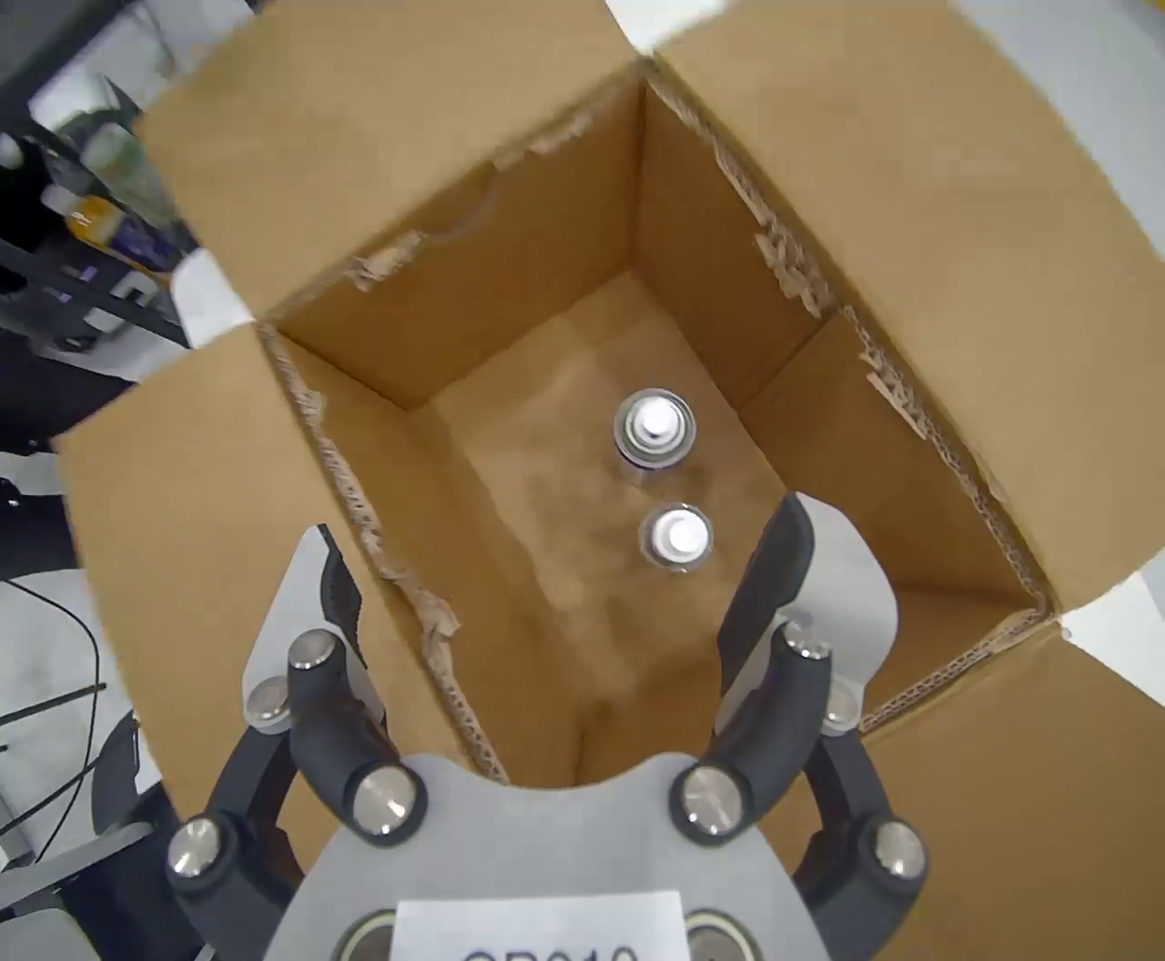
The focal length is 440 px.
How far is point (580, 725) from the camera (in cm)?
30.8
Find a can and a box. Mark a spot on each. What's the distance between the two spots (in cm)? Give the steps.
Can: at (653, 421), depth ≈ 23.1 cm
Box: at (479, 225), depth ≈ 23.2 cm
Offset in the image plane ≈ 14.1 cm
Depth offset = 23.2 - 23.1 = 0.1 cm
Straight-line distance = sqrt(offset in the image plane^2 + depth offset^2) = sqrt(14.1^2 + 0.1^2) = 14.1 cm
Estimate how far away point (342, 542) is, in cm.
19.7
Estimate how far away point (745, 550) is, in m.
0.324
